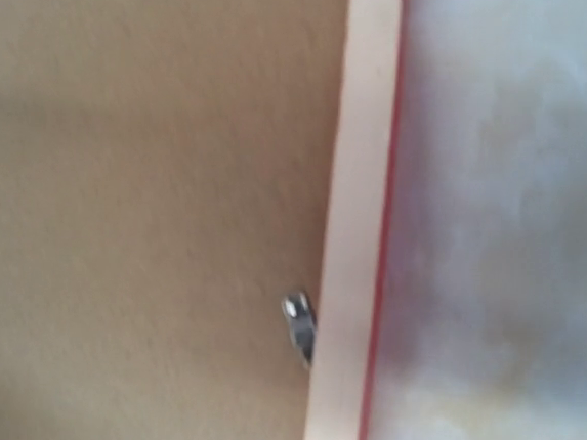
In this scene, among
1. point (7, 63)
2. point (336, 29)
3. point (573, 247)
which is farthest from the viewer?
point (7, 63)

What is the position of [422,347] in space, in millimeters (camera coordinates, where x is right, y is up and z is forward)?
(39, -39, 154)

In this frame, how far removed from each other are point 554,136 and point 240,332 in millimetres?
115

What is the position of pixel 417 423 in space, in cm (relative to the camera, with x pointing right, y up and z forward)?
(3.8, -6.3, 15.2)

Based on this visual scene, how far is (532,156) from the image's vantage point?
14.9 cm

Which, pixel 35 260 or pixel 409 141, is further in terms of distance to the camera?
pixel 35 260

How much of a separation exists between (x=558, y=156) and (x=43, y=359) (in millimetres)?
191

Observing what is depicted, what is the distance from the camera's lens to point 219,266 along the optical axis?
0.166 metres

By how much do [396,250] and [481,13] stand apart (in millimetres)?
81

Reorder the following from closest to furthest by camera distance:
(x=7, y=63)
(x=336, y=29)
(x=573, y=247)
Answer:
(x=573, y=247) < (x=336, y=29) < (x=7, y=63)

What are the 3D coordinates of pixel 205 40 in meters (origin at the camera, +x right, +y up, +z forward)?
(-0.031, 0.063, 0.175)

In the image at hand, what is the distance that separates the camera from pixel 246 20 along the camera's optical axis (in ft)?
0.565

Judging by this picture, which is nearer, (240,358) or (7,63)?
(240,358)

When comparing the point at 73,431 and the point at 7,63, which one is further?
the point at 7,63

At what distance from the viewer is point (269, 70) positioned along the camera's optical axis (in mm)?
169

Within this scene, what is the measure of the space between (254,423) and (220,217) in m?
0.067

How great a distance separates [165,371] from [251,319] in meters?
0.036

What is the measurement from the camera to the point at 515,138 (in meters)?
0.151

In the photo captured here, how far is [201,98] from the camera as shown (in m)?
0.174

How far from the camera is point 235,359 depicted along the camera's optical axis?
0.162 meters

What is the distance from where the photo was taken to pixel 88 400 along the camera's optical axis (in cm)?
17.6

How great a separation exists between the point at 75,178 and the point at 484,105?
0.467 ft

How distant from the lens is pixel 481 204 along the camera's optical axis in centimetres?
15.2
